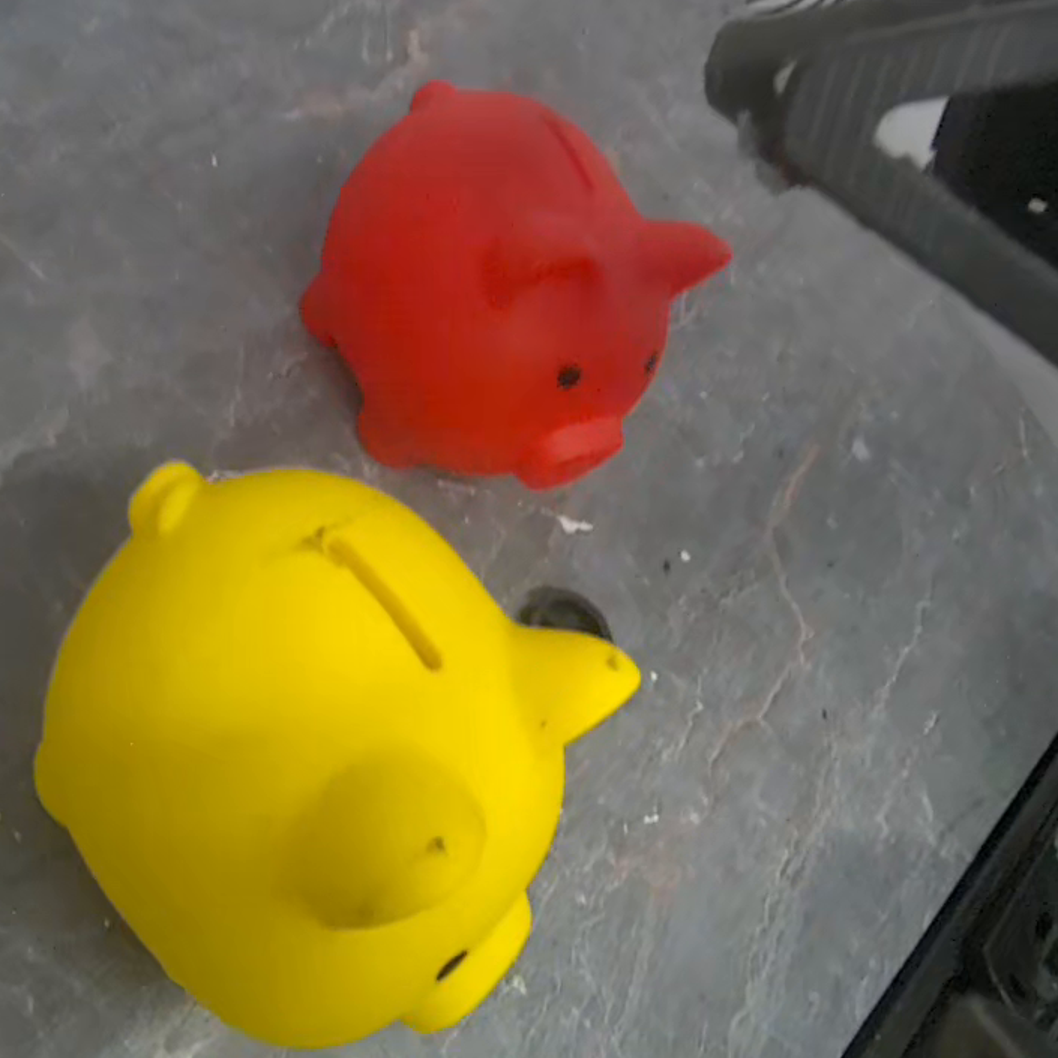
**Question:** Which of the red piggy bank @ (495, 285) or the yellow piggy bank @ (305, 730) could the wrist camera touch with a shorter straight move?
**Answer:** The yellow piggy bank

**Question:** A list of the two items meant to run from right to left was accidentally written left to right. Which item heads that mistaken list, the red piggy bank @ (495, 285) or the yellow piggy bank @ (305, 730)?
**Answer:** The yellow piggy bank

**Question:** With one ping from a sonar on the camera, would it pick up the echo off the yellow piggy bank @ (305, 730) after the one off the red piggy bank @ (495, 285)?
**Answer:** No

**Question:** Suppose the yellow piggy bank @ (305, 730) and the red piggy bank @ (495, 285) swapped spots. In the image, which side of the yellow piggy bank @ (305, 730) would the red piggy bank @ (495, 285) then be on: right or left?
**Answer:** Left

